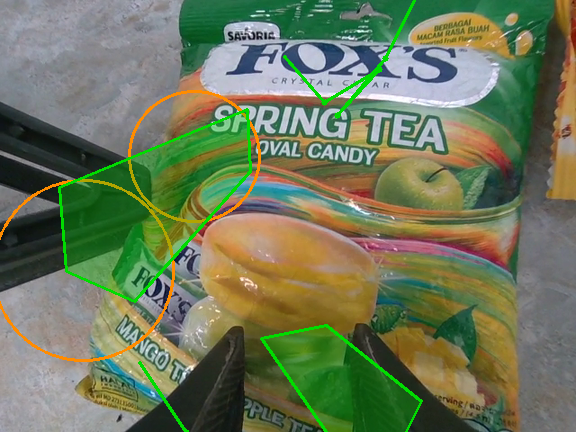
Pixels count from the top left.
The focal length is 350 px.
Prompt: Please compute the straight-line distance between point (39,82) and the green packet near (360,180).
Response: about 18.7 cm

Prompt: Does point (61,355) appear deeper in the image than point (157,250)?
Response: yes

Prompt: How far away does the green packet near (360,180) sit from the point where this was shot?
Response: about 10.0 cm

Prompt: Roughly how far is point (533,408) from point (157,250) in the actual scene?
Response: about 12.1 cm

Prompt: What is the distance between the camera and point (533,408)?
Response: about 10.2 cm

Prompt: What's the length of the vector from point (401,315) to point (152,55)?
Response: about 16.5 cm

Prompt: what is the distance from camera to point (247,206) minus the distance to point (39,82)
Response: about -8.4 cm

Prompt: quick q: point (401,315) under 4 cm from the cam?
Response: no

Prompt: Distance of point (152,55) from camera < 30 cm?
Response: yes

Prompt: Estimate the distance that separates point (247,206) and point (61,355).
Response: about 10.8 cm

